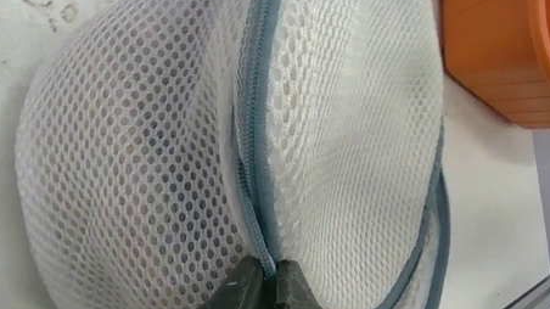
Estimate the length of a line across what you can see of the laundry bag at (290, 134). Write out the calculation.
Physical size ≈ 16.4 cm
Edges: (17, 134), (441, 134)
Size in the image = 441 - 17 = 424 px
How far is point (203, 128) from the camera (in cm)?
14.8
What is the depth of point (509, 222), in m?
0.620
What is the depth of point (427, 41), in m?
0.212
